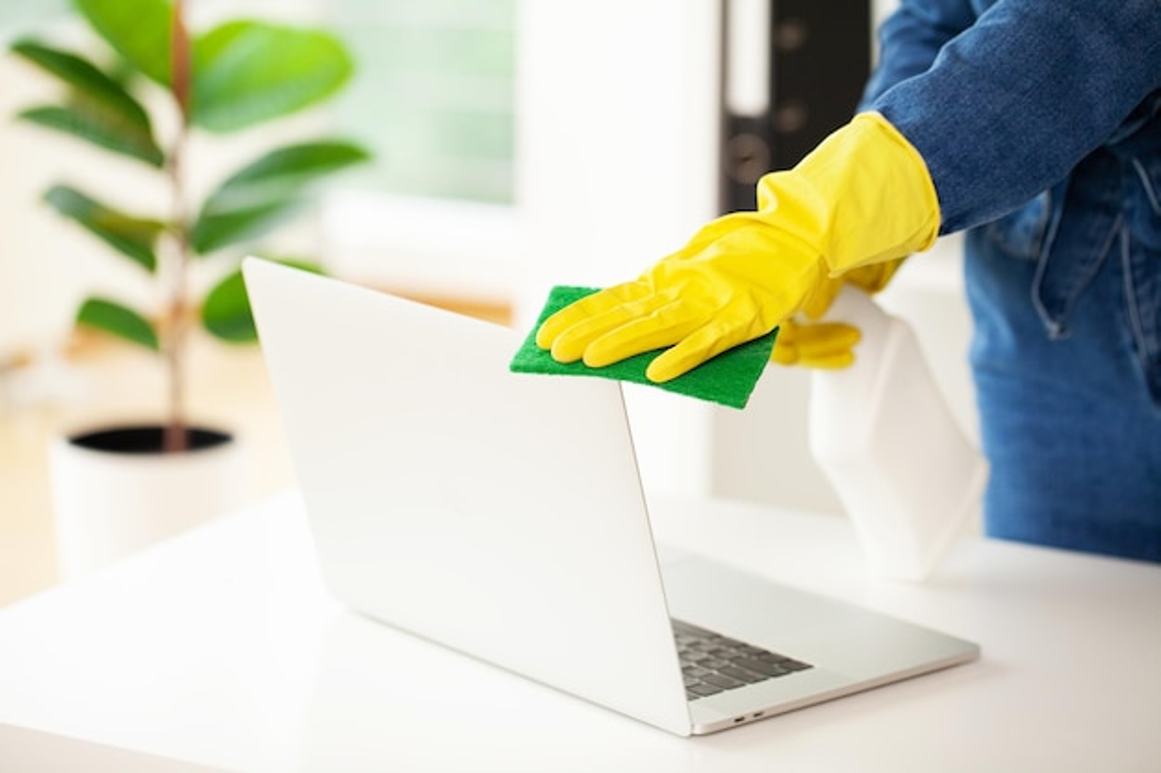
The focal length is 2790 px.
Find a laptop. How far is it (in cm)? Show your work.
Location: (533, 519)
Edges: (243, 269), (833, 697)
Apparent size = √((833 - 243)² + (697 - 269)²) = 729 px
Physical size ≈ 44.2 cm
Depth = focal length × physical size / apparent size = 2790 × 44.2 / 729 = 169.2 cm
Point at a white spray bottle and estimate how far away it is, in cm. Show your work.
Location: (893, 445)
Edges: (848, 286), (926, 575)
Apparent size = √((926 - 848)² + (575 - 286)²) = 299 px
Physical size ≈ 20.7 cm
Depth = focal length × physical size / apparent size = 2790 × 20.7 / 299 = 193.2 cm
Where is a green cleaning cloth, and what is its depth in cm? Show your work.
Location: (696, 382)
Edges: (523, 343), (757, 379)
Apparent size = √((757 - 523)² + (379 - 343)²) = 237 px
Physical size ≈ 13.4 cm
Depth = focal length × physical size / apparent size = 2790 × 13.4 / 237 = 157.7 cm
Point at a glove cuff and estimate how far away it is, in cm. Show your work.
Location: (857, 197)
Edges: (759, 193), (937, 199)
Apparent size = √((937 - 759)² + (199 - 193)²) = 178 px
Physical size ≈ 10.6 cm
Depth = focal length × physical size / apparent size = 2790 × 10.6 / 178 = 166.1 cm
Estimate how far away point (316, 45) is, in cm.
307.7
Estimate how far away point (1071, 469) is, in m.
2.212
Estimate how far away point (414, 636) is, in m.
1.802
